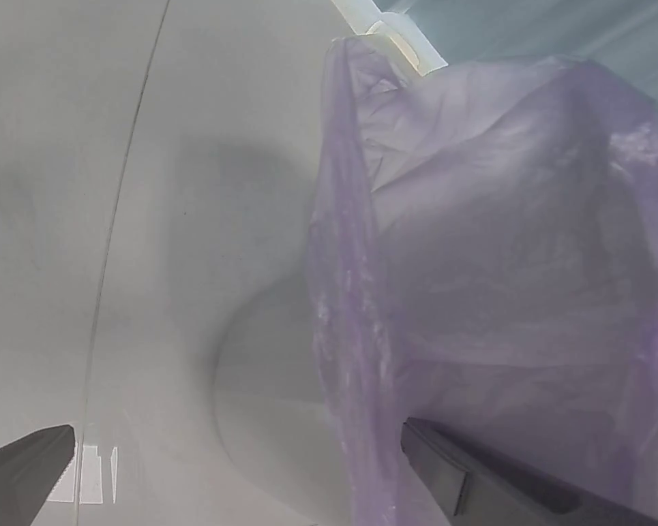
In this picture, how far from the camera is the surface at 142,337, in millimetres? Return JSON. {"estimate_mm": 206}
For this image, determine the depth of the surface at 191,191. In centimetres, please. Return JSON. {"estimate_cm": 25.8}
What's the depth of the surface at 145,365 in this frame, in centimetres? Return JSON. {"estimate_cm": 20.3}
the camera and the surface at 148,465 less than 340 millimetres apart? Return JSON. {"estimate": true}
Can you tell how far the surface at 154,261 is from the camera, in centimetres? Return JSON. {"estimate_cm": 22.4}
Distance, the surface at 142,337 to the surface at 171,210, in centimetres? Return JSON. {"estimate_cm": 9.7}
